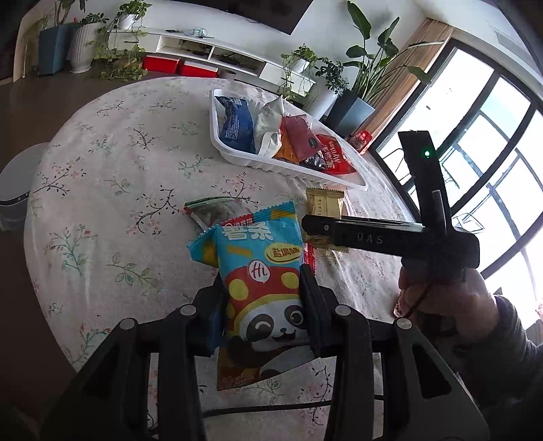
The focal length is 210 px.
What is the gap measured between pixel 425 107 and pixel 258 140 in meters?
2.957

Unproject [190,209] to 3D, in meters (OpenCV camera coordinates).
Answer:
(-0.066, -0.007, 0.178)

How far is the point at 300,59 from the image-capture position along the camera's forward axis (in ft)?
4.964

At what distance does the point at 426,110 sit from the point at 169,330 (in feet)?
10.217

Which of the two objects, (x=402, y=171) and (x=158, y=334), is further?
(x=402, y=171)

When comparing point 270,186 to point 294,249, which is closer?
point 294,249

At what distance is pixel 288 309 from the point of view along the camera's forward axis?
90mm

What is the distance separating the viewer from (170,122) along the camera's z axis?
0.821ft

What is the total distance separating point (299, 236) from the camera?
12.5cm

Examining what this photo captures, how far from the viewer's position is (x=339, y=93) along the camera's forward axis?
173.9 centimetres

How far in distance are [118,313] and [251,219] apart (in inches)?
4.39

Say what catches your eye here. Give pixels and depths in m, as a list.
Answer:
- blue panda snack bag [261,271]: 0.100 m

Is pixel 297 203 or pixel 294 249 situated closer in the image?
pixel 294 249

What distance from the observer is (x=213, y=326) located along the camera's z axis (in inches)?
2.93

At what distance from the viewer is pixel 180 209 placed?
0.585 ft

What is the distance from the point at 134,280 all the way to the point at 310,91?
2285 millimetres

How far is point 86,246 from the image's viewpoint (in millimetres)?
114

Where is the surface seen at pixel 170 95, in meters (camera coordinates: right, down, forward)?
(-0.169, -0.219, 0.300)
